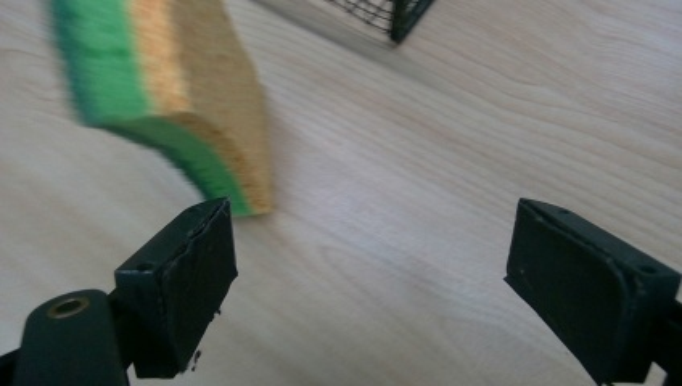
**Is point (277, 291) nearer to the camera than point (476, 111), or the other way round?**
point (277, 291)

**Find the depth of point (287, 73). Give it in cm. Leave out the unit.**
18.6

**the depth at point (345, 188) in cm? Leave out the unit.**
16.5

